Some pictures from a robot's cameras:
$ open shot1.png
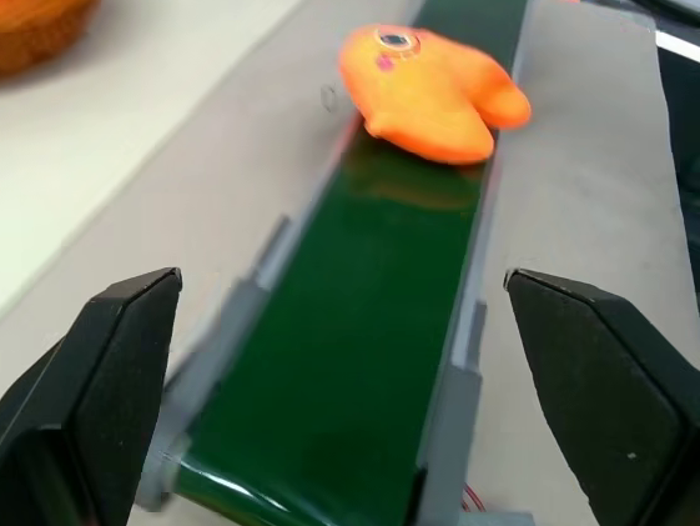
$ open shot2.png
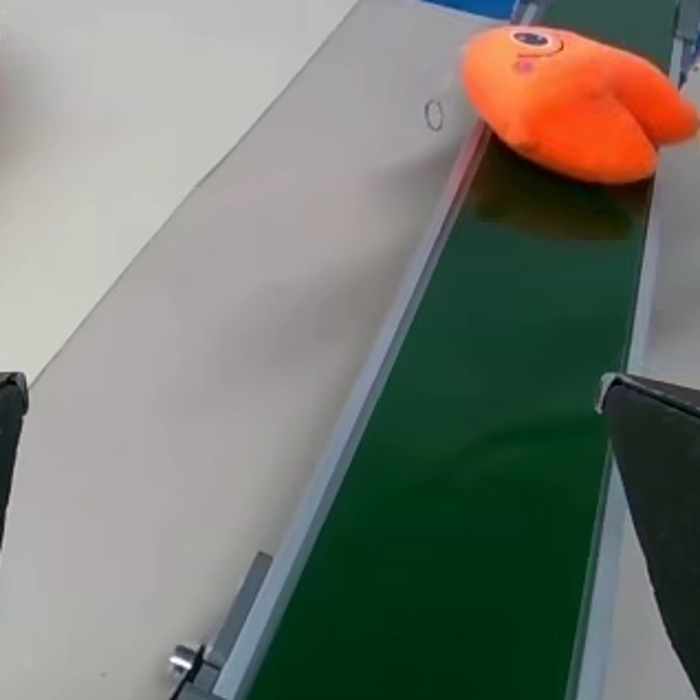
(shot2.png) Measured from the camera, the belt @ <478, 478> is 25.6 cm away.
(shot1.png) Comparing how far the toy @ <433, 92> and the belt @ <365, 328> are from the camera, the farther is the toy.
